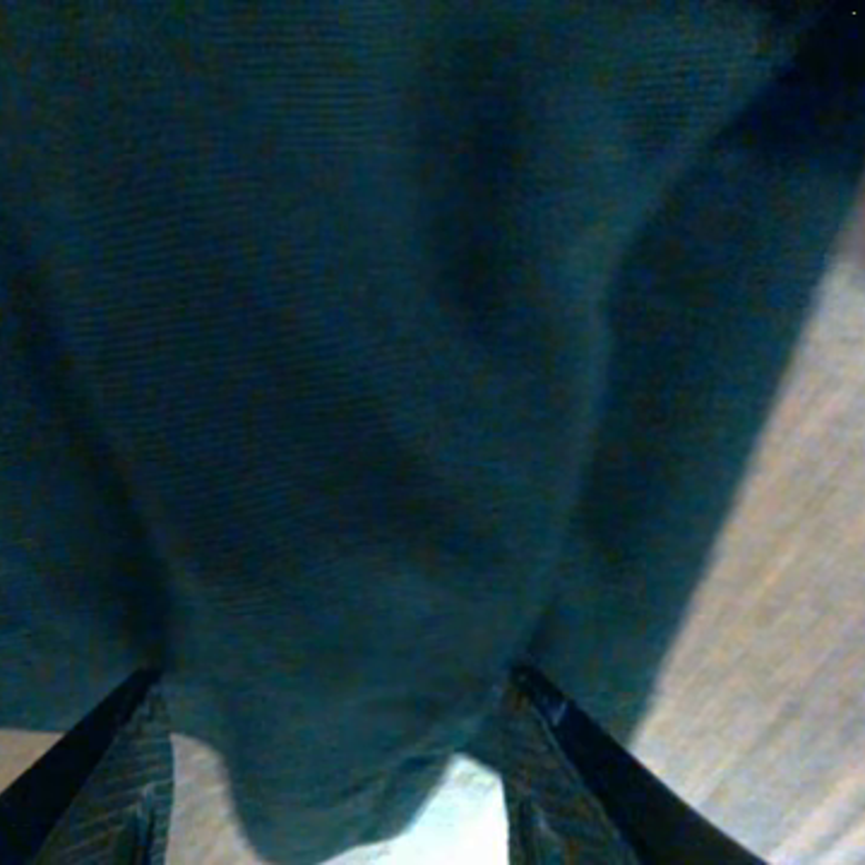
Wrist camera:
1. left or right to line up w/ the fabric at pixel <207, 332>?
Left
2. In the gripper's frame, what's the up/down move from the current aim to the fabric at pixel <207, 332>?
Up 40 millimetres
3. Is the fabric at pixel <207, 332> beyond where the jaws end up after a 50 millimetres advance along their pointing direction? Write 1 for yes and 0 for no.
0
